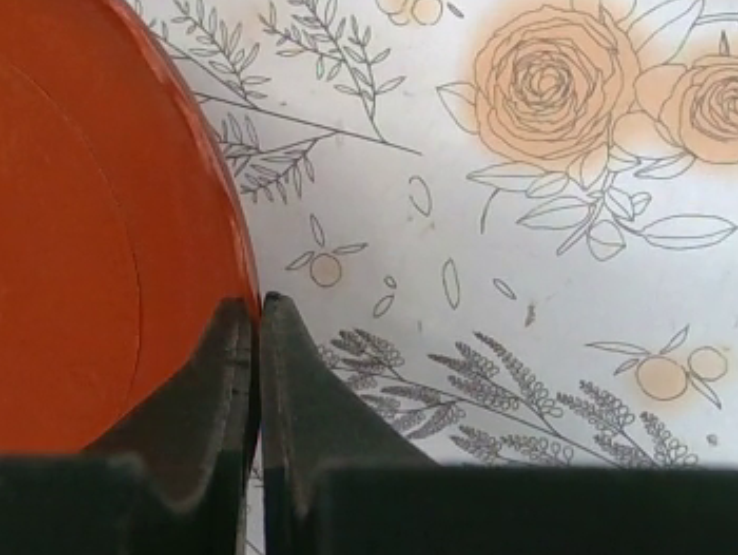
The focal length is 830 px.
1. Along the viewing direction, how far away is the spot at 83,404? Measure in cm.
Approximately 17.1 centimeters.
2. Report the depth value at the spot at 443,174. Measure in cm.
22.3 centimeters, roughly.
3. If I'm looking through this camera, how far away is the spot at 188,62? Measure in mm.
It's about 237 millimeters away.
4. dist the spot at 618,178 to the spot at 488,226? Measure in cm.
Estimated: 3.4 centimeters.
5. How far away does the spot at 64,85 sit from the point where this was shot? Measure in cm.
About 14.8 centimeters from the camera.
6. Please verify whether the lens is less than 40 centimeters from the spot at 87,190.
yes
